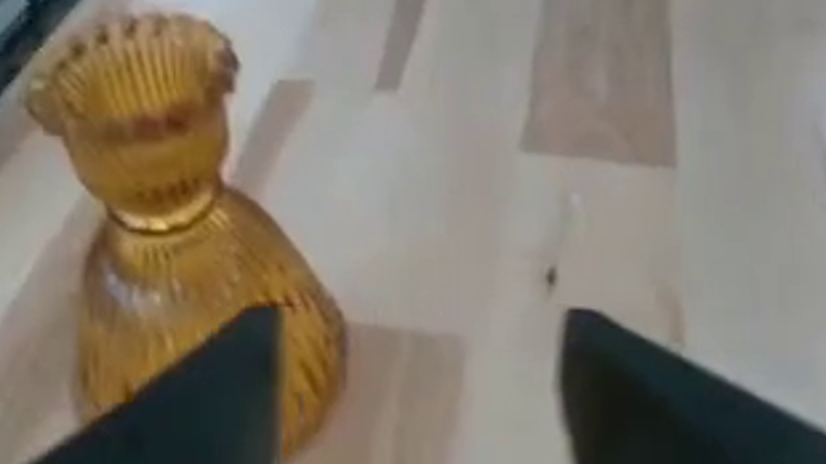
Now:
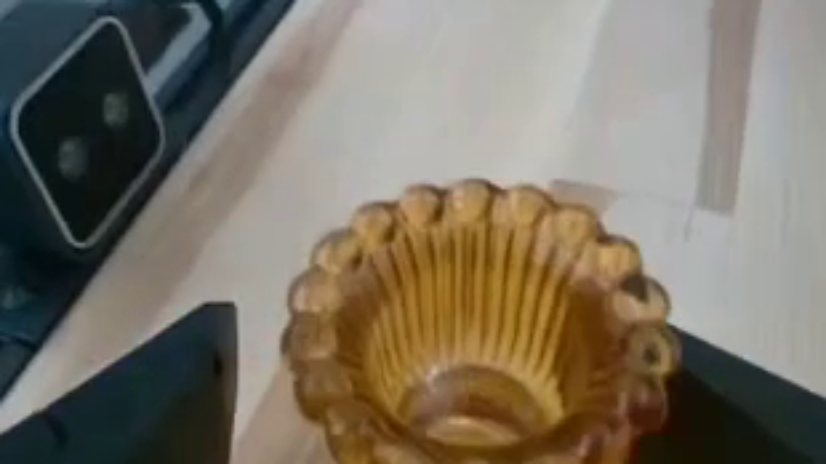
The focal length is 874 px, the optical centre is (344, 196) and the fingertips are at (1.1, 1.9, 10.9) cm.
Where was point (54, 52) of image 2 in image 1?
out of view
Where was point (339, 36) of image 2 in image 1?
[130, 1]
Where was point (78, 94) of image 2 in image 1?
out of view
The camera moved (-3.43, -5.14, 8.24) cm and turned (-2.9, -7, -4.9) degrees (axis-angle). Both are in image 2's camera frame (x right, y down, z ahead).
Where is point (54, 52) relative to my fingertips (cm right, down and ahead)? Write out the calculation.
Same point in image 1: out of view, so can't triangulate
Depth: about 18.6 cm
Right of the camera = (x - centre x) * depth / focal length = (54 - 344) * 18.6 / 874 = -6.2 cm
Down from the camera = (y - centre y) * depth / focal length = (52 - 196) * 18.6 / 874 = -3.1 cm
Offset = (right, down, depth) - fingertips = (-6.2, -3.1, 18.6) - (1.1, 1.9, 10.9) = (-7.3, -5.0, 7.7) cm
Between the fingers? no
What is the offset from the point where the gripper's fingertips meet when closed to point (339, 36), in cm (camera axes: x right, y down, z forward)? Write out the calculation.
Same point in image 1: (130, 1)
Lens distortion: small
With the camera's turn undone = (130, 1) rotated by (2.9, 7, 4.9) degrees = (257, -54)
Disparity in y = -54 - 36 = -90 px
Pixels from centre = -54 - 196 = -250 px
Depth = (focal length * move down - pixels from centre * move ahead) / disparity = (874 * (-5.14) - (-250) * 8.24) / (-90) = (-4492.36 - (-2060)) / (-90) = -2432.36 / (-90) = 27.0 cm
Right of the camera = (x - centre x) * depth / focal length = (339 - 344) * 27.0 / 874 = -0.2 cm
Down from the camera = (y - centre y) * depth / focal length = (36 - 196) * 27.0 / 874 = -4.9 cm
Offset = (right, down, depth) - fingertips = (-0.2, -4.9, 27.0) - (1.1, 1.9, 10.9) = (-1.3, -6.8, 16.1) cm
Between the fingers? no
